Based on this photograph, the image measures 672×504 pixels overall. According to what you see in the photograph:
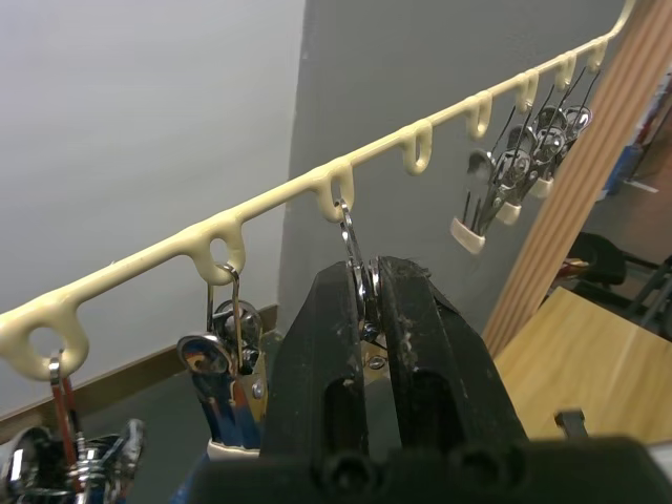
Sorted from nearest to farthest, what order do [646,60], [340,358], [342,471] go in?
1. [342,471]
2. [340,358]
3. [646,60]

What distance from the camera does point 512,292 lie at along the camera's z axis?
19.05 inches

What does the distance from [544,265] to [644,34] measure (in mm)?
227

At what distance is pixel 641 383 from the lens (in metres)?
0.41

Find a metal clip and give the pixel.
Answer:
[353,247]

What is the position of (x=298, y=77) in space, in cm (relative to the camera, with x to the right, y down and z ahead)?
(-9.2, -38.1, 90.4)

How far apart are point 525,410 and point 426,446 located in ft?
1.12

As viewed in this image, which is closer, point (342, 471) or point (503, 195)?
point (342, 471)

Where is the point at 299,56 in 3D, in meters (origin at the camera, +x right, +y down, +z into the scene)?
(-0.088, -0.418, 0.884)

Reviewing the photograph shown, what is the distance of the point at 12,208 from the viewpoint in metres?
0.66

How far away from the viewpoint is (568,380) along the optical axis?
1.304ft

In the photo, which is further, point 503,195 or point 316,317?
point 503,195

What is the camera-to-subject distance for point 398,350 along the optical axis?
0.07 m

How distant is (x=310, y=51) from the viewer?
85.7 cm

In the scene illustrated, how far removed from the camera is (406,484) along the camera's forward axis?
47mm

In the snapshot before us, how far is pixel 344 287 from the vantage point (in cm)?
8.8

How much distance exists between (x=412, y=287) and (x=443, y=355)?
20mm

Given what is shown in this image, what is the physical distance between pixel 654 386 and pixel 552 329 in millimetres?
105
